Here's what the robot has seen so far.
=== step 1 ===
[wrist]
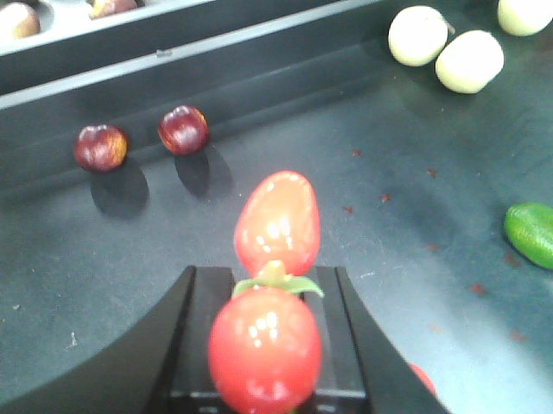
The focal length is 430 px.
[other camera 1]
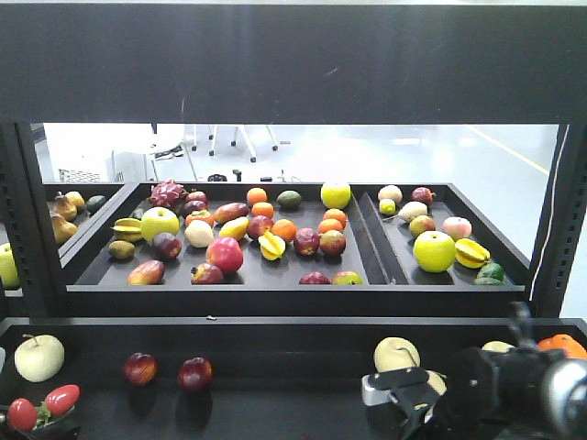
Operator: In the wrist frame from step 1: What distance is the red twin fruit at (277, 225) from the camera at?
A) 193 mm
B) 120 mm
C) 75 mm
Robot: B
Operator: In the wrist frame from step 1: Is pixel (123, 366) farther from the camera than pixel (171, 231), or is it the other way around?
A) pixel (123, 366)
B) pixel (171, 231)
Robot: B
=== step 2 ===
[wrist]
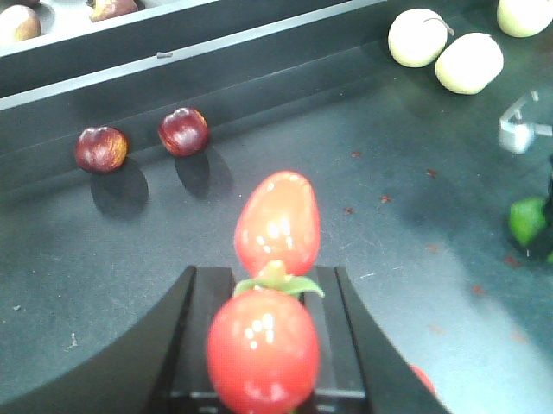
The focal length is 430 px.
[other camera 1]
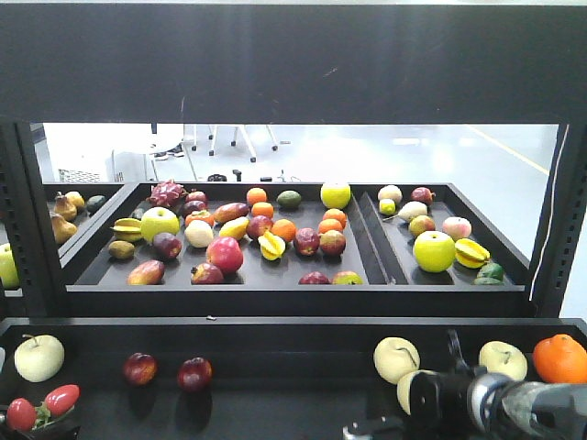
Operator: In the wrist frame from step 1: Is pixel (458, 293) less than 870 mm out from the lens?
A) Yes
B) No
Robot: A
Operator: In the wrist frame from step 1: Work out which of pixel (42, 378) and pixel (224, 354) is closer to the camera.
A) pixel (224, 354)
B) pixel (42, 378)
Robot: A
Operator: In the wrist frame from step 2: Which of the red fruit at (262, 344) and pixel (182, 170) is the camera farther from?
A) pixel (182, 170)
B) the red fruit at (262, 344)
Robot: A
